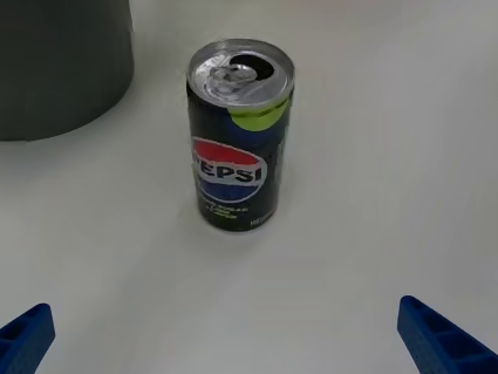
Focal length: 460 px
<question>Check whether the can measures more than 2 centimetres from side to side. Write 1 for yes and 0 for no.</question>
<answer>1</answer>
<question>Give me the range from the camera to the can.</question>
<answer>20.5 centimetres.</answer>
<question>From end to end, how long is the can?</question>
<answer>11.1 centimetres.</answer>
